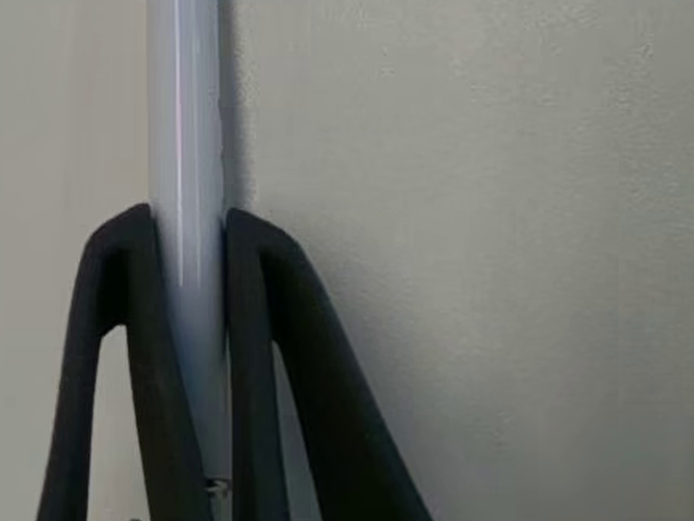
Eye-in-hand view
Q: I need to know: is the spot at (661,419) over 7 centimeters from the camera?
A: Yep
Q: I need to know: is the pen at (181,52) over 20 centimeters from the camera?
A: Nope
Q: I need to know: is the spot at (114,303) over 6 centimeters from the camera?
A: Yep
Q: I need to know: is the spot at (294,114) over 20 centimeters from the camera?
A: Nope
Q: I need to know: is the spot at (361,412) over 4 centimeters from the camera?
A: Yep
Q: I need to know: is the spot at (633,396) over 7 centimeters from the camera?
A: Yep
